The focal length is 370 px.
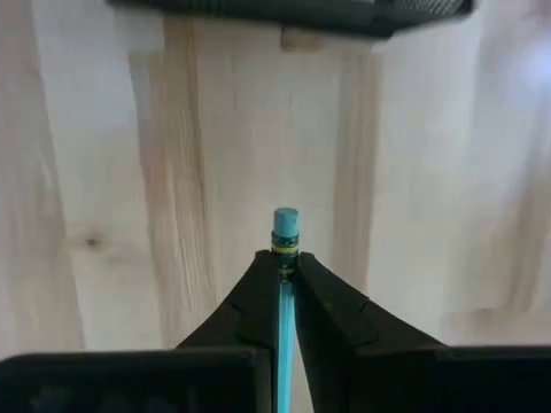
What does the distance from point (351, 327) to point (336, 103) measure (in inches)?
4.36

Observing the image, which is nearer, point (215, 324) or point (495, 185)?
point (215, 324)

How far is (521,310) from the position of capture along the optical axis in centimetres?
21.4

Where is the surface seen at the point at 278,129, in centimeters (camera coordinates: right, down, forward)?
(0.1, -3.2, 15.4)

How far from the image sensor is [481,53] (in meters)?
0.164

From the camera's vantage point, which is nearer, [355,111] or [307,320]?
[307,320]

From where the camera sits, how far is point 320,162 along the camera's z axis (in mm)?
162

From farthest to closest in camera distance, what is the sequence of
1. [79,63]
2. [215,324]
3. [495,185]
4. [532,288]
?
[532,288] > [495,185] > [79,63] > [215,324]

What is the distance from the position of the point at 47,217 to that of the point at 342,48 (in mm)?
134

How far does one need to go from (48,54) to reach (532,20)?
0.642 ft

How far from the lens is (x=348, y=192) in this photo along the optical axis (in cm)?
16.9

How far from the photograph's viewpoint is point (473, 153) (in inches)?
6.99

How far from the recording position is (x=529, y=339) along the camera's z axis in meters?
0.223

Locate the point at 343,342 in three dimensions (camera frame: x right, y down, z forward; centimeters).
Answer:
(1.2, 2.3, 6.5)

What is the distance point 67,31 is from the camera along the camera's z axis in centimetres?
12.7

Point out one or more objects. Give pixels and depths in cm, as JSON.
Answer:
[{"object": "teal pen", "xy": [284, 234], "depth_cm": 10.1}]

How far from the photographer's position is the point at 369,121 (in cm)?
16.1

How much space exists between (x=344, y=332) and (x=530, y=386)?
0.031 m
